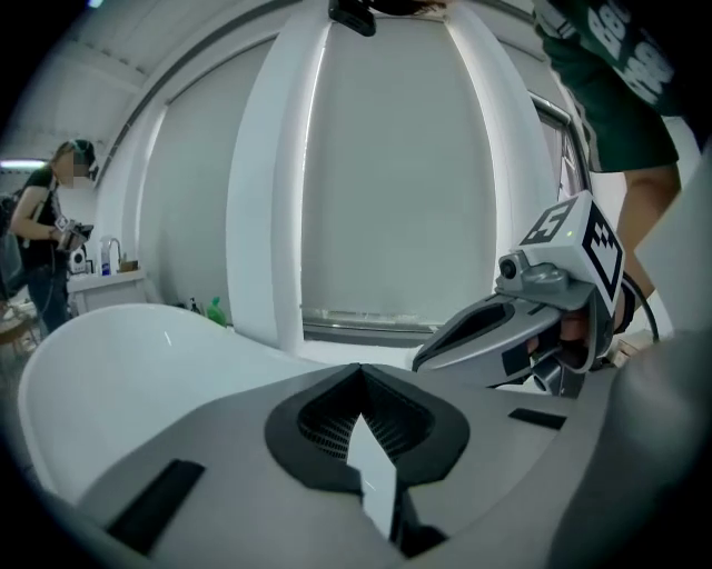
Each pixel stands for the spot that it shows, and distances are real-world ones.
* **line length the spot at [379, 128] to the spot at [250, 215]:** 55.8 cm.
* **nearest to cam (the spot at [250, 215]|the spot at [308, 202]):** The spot at [250, 215].
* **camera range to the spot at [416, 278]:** 58.0 cm.
